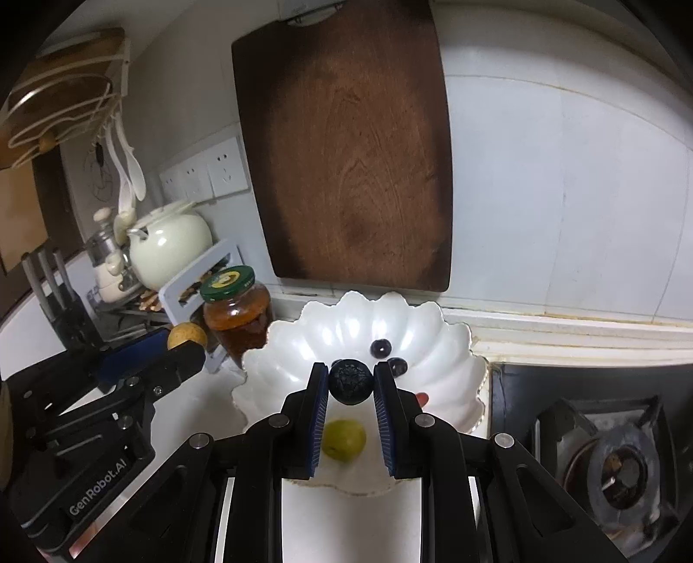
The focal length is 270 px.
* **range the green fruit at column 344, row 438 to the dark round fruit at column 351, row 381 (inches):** 5.8
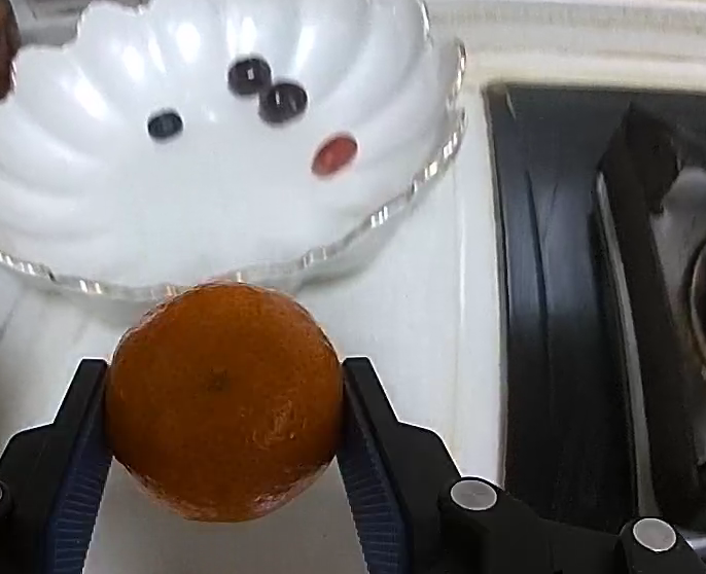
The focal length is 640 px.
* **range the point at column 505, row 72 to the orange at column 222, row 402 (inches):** 14.8
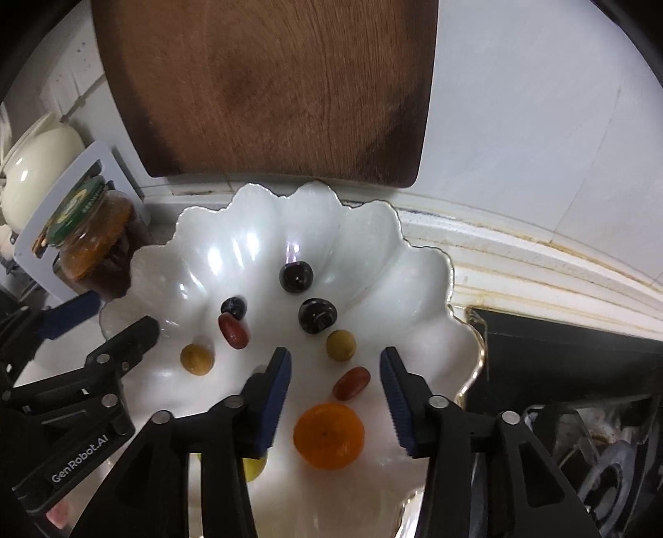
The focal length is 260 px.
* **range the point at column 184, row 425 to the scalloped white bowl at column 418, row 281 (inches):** 6.4
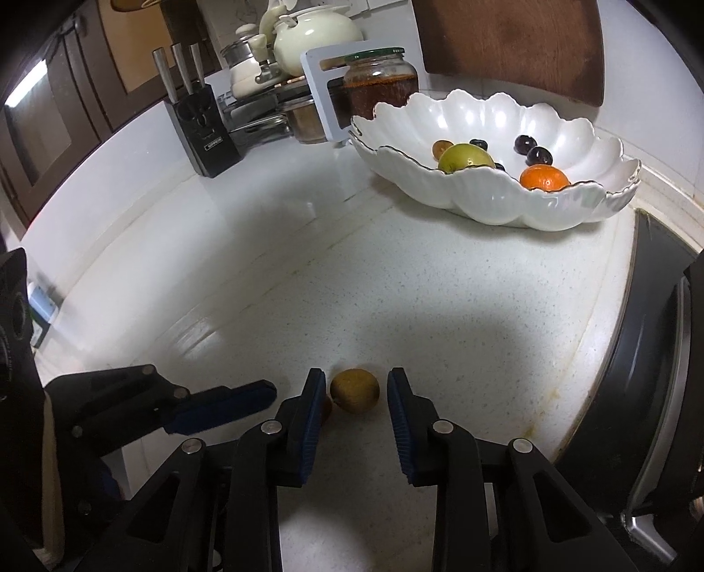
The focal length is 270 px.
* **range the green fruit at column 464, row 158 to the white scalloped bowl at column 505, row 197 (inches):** 2.6
